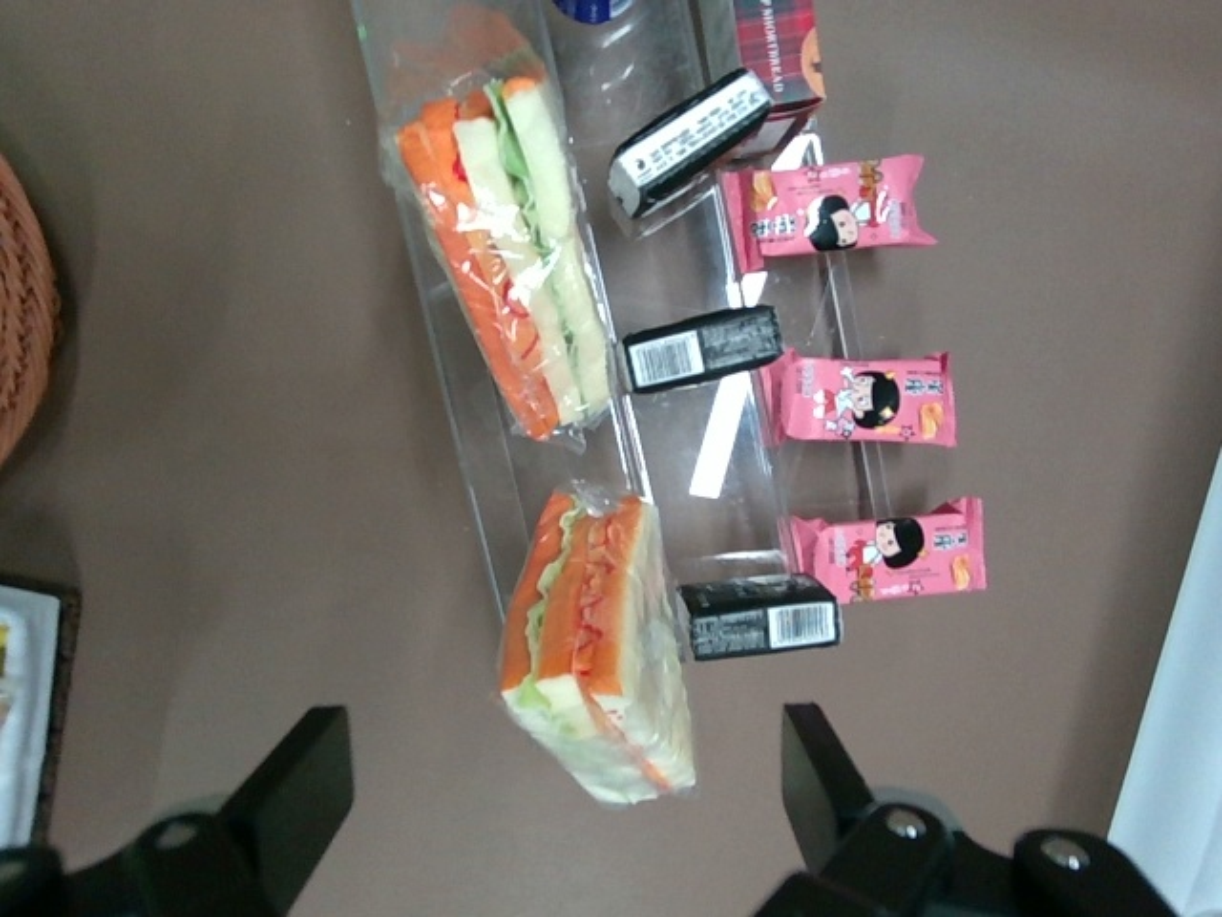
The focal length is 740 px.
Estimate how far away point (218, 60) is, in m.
0.450
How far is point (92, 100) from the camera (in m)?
0.448
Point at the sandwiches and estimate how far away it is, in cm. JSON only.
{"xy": [594, 640], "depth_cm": 24.8}
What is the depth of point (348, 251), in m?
0.466
